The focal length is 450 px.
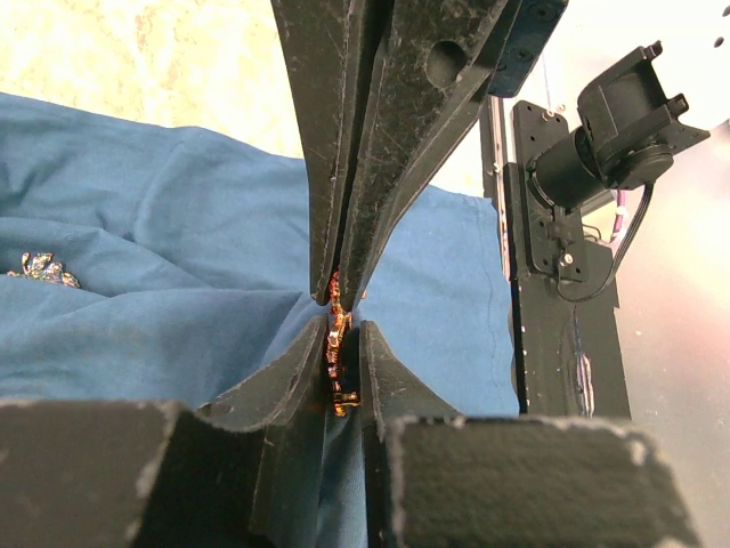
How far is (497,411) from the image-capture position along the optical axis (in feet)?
1.120

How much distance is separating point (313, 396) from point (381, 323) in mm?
234

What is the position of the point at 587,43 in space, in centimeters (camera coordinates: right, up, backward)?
(29.7, 30.8, -58.4)

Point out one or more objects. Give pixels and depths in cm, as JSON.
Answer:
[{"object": "copper-orange brooch", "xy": [337, 353], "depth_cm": 12.7}, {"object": "glittery brooch", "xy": [39, 267], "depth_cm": 24.3}]

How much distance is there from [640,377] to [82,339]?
0.452 m

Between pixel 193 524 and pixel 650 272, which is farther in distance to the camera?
pixel 650 272

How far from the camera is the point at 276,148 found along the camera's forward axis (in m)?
0.352

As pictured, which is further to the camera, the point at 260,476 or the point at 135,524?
the point at 260,476

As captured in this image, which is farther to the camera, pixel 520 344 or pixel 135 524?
pixel 520 344

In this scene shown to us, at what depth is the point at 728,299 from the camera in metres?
0.514

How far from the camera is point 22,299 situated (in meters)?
0.211

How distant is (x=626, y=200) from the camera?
0.496 meters

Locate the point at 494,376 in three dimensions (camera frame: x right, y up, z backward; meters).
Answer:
(0.104, -0.078, -0.352)

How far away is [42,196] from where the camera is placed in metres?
0.274

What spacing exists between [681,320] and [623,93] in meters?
0.270

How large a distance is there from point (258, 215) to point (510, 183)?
0.829 feet

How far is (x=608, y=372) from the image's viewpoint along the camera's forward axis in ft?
1.325

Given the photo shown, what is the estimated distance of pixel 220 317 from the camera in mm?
192
